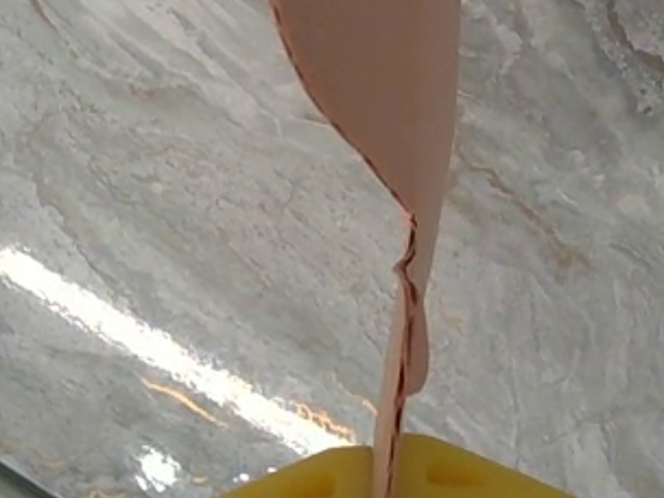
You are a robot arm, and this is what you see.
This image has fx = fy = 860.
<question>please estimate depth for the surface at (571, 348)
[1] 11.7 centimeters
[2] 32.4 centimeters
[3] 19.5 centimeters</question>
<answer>[2]</answer>
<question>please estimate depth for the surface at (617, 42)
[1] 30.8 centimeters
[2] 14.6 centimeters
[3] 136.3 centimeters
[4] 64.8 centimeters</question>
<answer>[1]</answer>
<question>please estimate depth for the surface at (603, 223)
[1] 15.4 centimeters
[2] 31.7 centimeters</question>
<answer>[2]</answer>
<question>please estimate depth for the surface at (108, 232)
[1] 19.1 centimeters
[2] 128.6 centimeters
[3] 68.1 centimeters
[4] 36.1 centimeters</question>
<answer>[4]</answer>
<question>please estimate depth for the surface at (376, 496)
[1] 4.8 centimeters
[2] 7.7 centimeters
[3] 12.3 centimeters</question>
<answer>[2]</answer>
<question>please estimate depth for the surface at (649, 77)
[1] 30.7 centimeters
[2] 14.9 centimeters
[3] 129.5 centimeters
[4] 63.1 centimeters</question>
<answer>[1]</answer>
